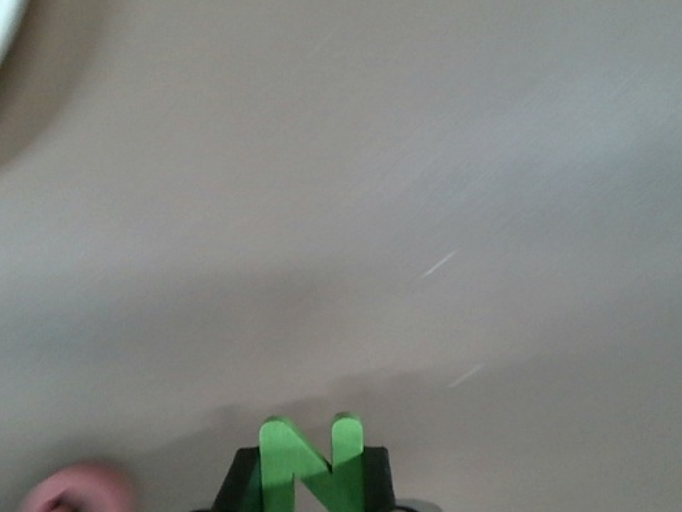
- Checking: how far is the red letter at x=72, y=503 from my camera right now? (in metres) Reply in plain English.
- Maybe 0.19 metres.
- In this photo, does point x=648, y=324 lie less than 0.09 metres from the point the shot was taken from?
- No
- What distance is point x=264, y=461 from the camera at? (in metres) Reply in plain English.
- It's roughly 0.15 metres from the lens.
- Give me the range from the camera to point x=615, y=221. (in metres) Reply in plain English.
- Estimated at 0.19 metres.
- What's the range from the camera to point x=139, y=74? (in metres) Reply in plain English.
- Looks like 0.19 metres.
